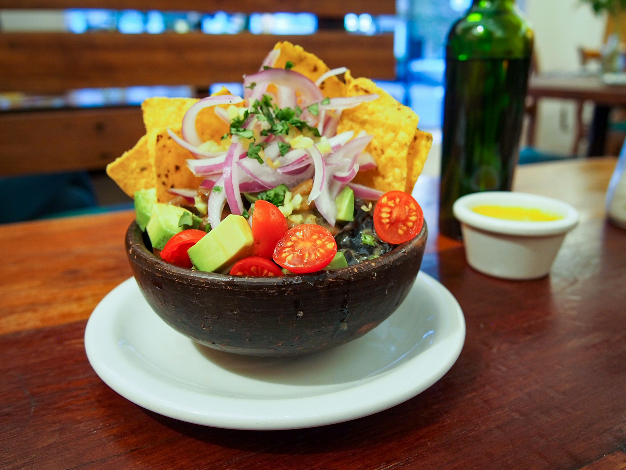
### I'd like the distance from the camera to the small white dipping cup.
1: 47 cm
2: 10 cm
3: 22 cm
1

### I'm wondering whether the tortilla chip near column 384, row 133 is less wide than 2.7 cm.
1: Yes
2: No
2

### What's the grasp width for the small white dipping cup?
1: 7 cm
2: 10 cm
1

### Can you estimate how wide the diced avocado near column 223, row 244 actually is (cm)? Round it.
2 cm

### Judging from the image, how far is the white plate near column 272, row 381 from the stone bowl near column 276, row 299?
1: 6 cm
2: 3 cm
1

